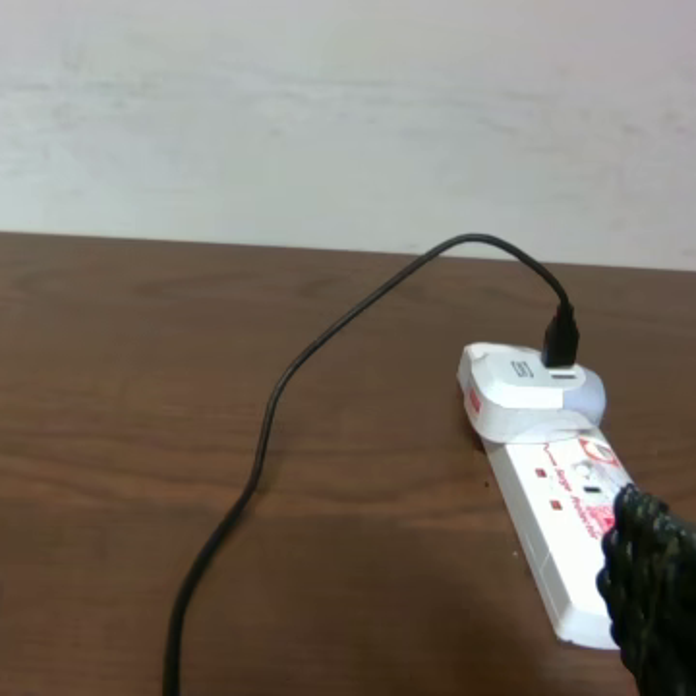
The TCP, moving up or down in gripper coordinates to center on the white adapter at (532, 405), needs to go 9.5 cm down.
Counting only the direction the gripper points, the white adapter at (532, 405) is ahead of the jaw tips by 21.8 cm.
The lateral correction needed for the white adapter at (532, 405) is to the right.
